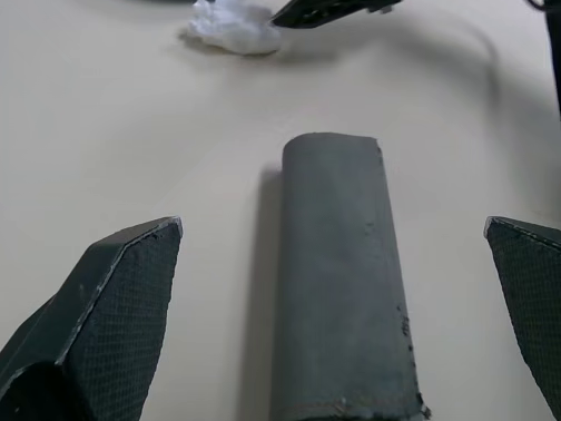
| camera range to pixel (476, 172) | 0.285 m |
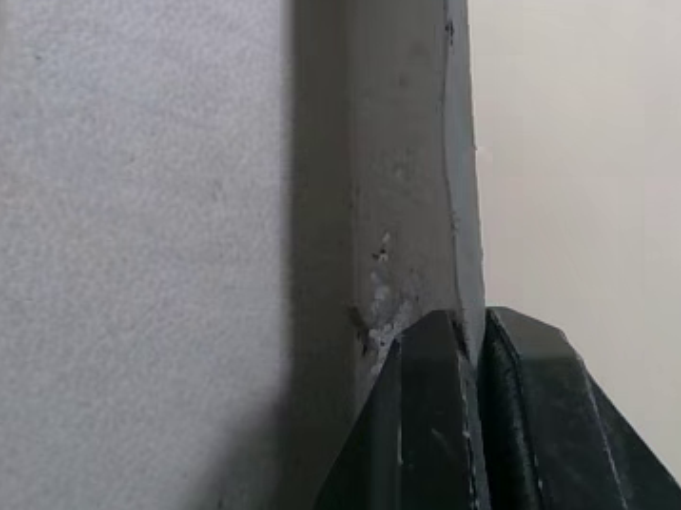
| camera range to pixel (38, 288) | 0.088 m |
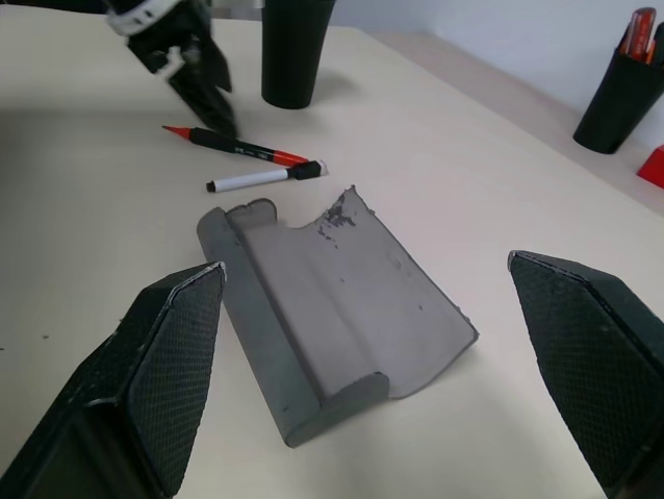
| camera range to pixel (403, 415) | 0.224 m |
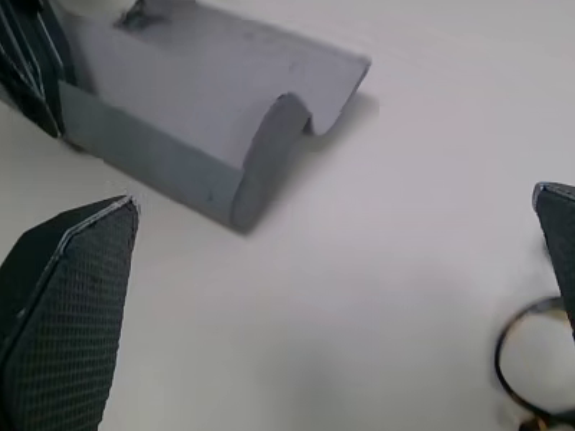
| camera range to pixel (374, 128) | 0.306 m |
